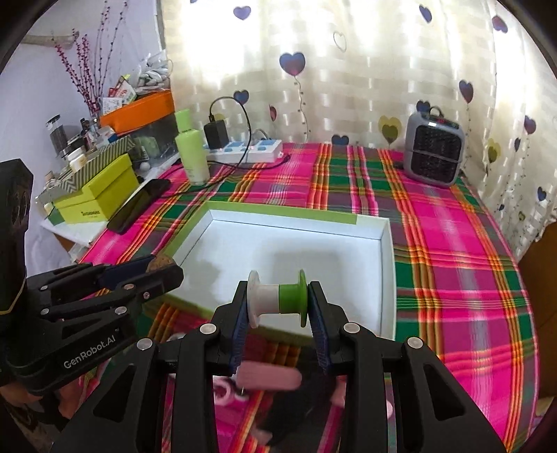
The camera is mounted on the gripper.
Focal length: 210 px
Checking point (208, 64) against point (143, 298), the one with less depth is point (143, 298).
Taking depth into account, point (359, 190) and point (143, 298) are 326 millimetres apart.
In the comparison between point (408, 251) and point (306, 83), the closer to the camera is point (408, 251).
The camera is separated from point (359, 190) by 326 millimetres.
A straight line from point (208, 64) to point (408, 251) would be 639 millimetres long.
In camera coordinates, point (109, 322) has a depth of 69 millimetres.
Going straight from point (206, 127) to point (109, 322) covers 470 millimetres.
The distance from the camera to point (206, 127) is 433 millimetres.
